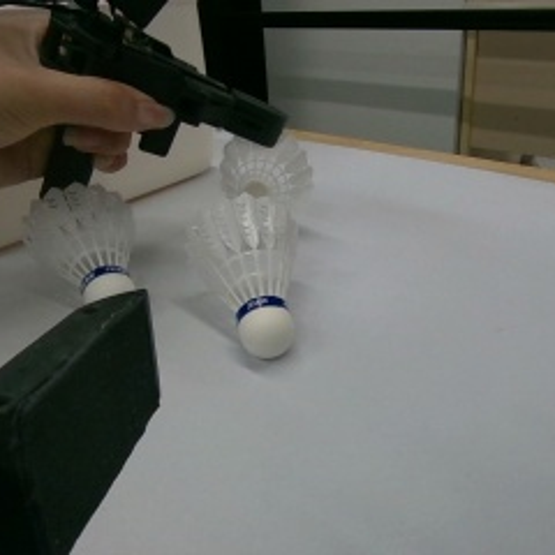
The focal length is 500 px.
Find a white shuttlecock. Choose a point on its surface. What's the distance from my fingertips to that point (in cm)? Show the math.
Where the fingertips would meet: pixel (380, 306), depth: about 11.2 cm
White shuttlecock: pixel (77, 237), depth: about 27.3 cm
Forward = object depth - fingertip depth = 27.3 - 11.2 = 16.1 cm
Right of the fingertips: about -15.3 cm
Down from the fingertips: about -2.8 cm
Total distance = sqrt(forward^2 + right^2 + down^2) = sqrt(16.1^2 + (-15.3)^2 + (-2.8)^2) = 22.4 cm
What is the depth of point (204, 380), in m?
0.23
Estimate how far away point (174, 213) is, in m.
0.40
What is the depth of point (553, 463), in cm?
17.8
